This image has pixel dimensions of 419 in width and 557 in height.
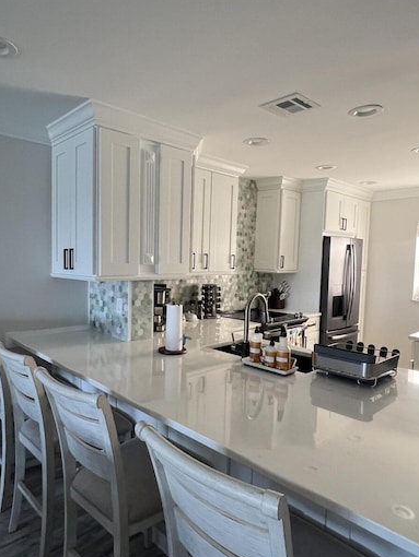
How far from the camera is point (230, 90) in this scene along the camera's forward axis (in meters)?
2.03

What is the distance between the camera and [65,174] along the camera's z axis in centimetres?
255

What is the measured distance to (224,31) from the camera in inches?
59.2

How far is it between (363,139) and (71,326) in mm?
2609

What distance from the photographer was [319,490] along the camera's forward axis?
97 cm

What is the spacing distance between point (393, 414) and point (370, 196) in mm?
4216

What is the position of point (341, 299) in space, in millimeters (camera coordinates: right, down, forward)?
(1530, 259, 4682)

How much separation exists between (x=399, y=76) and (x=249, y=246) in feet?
8.77

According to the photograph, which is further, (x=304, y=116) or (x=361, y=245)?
(x=361, y=245)

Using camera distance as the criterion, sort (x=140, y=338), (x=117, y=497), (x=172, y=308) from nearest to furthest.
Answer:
(x=117, y=497)
(x=172, y=308)
(x=140, y=338)

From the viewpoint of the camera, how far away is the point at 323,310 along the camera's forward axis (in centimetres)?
442

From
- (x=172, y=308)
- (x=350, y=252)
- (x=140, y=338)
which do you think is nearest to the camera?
(x=172, y=308)

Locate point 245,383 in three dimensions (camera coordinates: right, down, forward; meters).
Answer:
(0.16, 0.49, 1.79)

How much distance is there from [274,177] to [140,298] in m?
2.33

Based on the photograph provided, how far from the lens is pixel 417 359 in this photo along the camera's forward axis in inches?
137

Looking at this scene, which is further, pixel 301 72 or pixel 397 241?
pixel 397 241

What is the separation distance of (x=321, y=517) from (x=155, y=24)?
73.5 inches

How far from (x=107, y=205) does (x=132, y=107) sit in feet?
1.97

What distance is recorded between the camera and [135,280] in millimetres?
2594

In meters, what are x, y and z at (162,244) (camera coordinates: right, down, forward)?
(-0.34, -0.24, 2.64)

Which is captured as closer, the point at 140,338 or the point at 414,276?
the point at 140,338

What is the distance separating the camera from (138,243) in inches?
98.3

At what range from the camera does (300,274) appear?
4.56 meters
